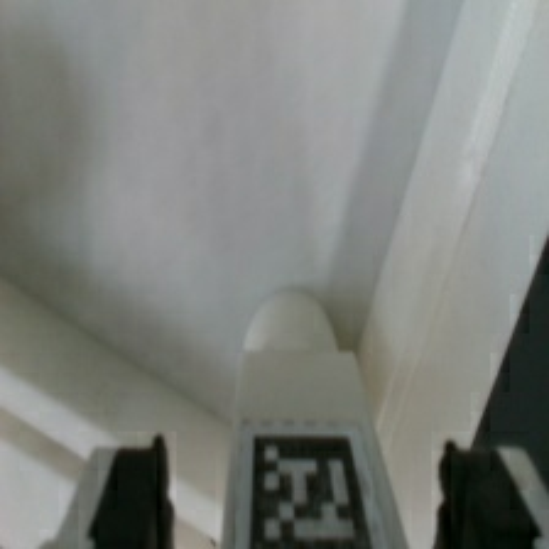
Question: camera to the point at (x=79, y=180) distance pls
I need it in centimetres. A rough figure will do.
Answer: 12 centimetres.

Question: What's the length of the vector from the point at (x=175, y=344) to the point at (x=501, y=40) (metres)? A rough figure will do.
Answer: 0.10 metres.

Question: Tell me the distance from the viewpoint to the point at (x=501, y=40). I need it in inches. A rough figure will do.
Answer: 4 inches.

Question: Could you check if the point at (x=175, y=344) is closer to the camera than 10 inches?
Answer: Yes.

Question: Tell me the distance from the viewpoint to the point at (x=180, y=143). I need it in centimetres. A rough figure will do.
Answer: 12 centimetres.

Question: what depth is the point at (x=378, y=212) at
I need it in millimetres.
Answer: 124 millimetres.

